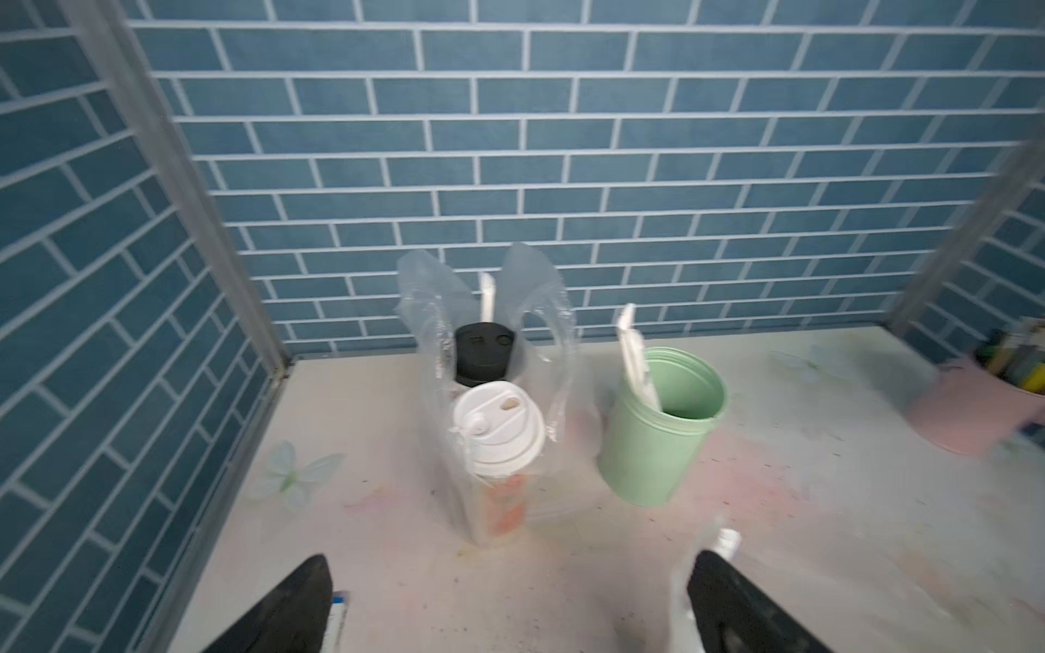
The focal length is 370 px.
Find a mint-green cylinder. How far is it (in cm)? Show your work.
Location: (651, 443)
Edge pixels: (613, 490), (698, 358)
Span in the image = sqrt((698 - 613)^2 + (490 - 358)^2) = 157 px
True span: about 18.1 cm
Depth = focal length * true span / span in the image = 370 * 18.1 / 157 = 42.7 cm
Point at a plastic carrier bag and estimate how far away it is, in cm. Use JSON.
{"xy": [571, 484], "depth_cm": 47.1}
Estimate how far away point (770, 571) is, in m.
0.403
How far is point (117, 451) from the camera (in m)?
0.384
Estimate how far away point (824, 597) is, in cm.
38.6
